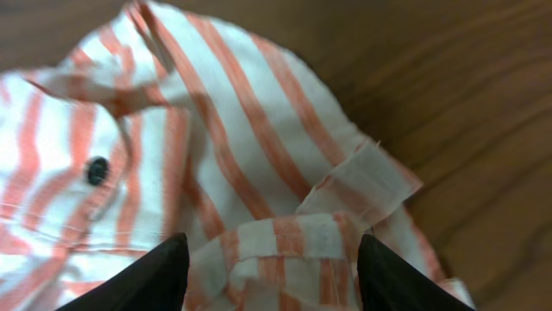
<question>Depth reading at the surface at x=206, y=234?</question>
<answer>Estimated at 12.9 cm.</answer>
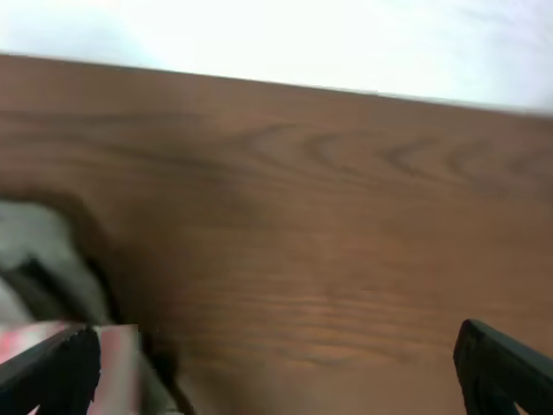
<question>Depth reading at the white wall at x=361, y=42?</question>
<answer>Estimated at 45.0 cm.</answer>
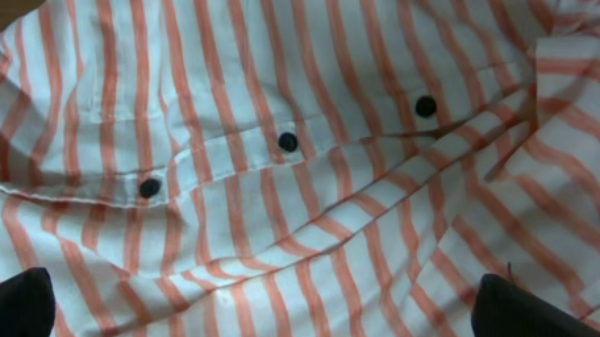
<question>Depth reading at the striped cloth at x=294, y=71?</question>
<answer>Estimated at 27.6 cm.</answer>
